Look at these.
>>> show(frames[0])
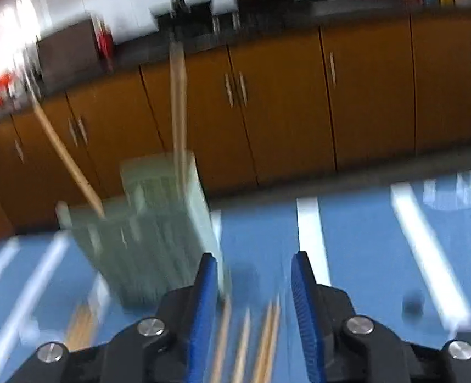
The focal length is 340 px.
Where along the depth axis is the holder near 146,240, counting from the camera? Around 29.7 cm.
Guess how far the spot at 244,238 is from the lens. It's about 42.6 cm away.
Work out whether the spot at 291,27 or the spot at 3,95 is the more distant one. The farther one is the spot at 3,95.
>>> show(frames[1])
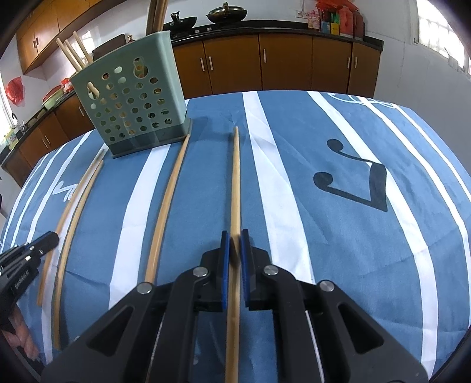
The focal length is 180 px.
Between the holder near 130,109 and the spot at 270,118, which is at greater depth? The spot at 270,118 is the farther one.
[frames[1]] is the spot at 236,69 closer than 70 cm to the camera no
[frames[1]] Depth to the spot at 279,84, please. 119.0 cm.
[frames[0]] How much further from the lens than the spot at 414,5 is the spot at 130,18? It's 45.1 cm deeper.
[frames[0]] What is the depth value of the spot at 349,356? 7.1 cm.
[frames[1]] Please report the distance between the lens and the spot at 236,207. About 14.6 cm.
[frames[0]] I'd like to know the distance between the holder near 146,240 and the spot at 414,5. I'd say 161.2 cm.
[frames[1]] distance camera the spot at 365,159 Roughly 17.3 cm from the viewpoint.
